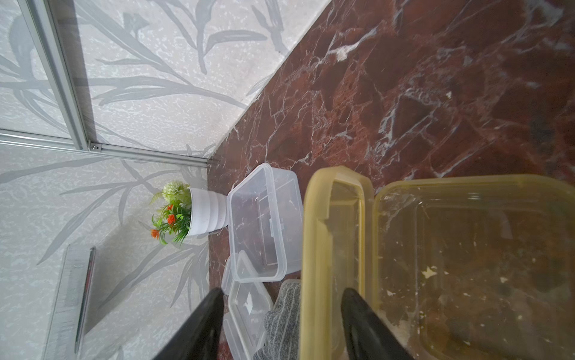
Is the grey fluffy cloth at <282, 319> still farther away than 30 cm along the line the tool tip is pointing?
no
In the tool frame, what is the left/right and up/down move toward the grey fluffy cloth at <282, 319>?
right by 0.1 cm and down by 20.7 cm
